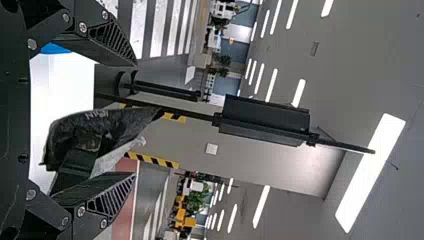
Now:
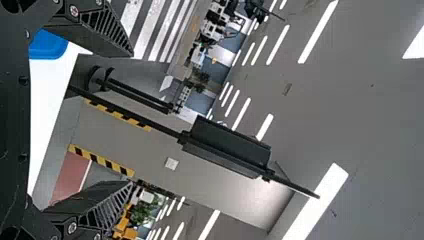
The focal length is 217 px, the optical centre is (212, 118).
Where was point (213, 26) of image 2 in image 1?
[222, 5]
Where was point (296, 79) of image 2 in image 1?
[323, 35]
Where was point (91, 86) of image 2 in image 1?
[121, 92]
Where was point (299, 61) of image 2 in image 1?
[322, 14]
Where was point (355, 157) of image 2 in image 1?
[410, 101]
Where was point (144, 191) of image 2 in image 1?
[193, 181]
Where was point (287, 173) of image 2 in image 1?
[333, 135]
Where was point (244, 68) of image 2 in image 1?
[264, 40]
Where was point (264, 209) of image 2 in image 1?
[315, 176]
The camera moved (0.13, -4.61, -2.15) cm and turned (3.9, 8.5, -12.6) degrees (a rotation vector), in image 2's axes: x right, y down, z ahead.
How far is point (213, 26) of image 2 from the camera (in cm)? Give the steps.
In image 1: (222, 5)
Lens distortion: small
With the camera's turn undone = (222, 5) rotated by (-3.9, -8.5, 12.6) degrees = (212, 25)
Shift in x = 212 − 213 = -1 px, too small to triangulate
Depth ≈ 787.7 cm
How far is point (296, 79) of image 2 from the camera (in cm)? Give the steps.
In image 1: (323, 35)
Lens distortion: small
With the camera's turn undone = (323, 35) rotated by (-3.9, -8.5, 12.6) degrees = (296, 77)
Shift in y = 77 − 79 = -2 px, too small to triangulate
Depth ≈ 388.8 cm
